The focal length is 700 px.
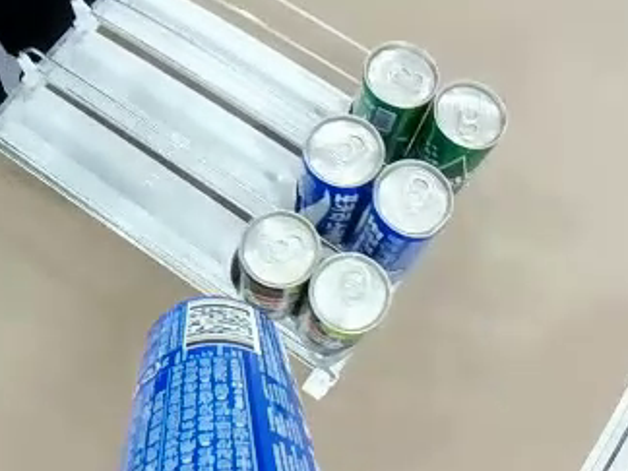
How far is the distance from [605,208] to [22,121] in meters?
0.536

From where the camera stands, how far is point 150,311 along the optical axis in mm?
545

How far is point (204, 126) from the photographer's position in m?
0.592

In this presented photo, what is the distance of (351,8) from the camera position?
0.644 metres

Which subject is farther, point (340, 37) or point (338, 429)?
point (340, 37)

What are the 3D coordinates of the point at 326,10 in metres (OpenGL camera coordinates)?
(0.016, 0.214, -0.641)

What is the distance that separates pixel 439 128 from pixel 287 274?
139mm

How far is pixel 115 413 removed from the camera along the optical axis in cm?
51.9

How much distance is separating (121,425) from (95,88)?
29.7 centimetres

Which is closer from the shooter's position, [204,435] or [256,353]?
[204,435]

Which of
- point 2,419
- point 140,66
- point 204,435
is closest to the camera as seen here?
point 204,435

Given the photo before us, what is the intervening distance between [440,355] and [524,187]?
17.2 cm

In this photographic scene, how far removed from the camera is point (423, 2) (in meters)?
0.655

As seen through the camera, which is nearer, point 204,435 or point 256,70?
point 204,435

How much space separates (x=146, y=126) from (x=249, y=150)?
0.092m

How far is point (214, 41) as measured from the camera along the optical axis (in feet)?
2.023

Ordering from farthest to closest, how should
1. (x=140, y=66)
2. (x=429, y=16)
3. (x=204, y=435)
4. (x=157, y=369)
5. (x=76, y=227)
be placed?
1. (x=429, y=16)
2. (x=140, y=66)
3. (x=76, y=227)
4. (x=157, y=369)
5. (x=204, y=435)

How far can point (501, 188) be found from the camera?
1.984 ft

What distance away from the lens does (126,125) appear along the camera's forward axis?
0.586 metres

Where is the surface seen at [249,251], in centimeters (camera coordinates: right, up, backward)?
(-4.1, -1.0, -44.1)

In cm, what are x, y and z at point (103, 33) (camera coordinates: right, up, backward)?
(-19.2, 19.2, -61.4)

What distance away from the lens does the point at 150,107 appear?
593mm

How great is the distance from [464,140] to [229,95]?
23.3cm
